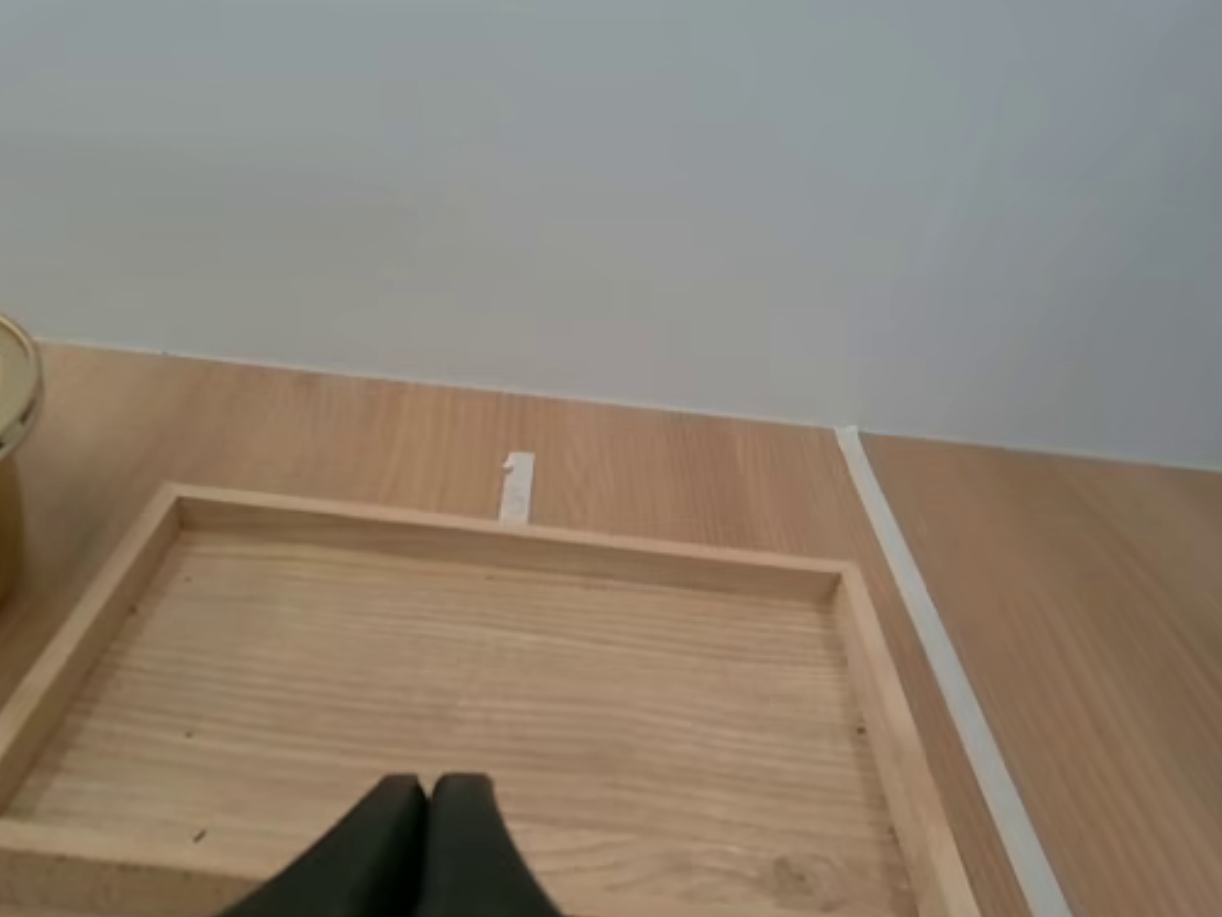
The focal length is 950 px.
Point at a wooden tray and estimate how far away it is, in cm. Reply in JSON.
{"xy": [685, 717], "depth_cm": 30.2}
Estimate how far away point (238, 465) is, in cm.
40.7
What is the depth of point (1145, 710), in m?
0.34
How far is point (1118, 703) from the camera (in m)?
0.34
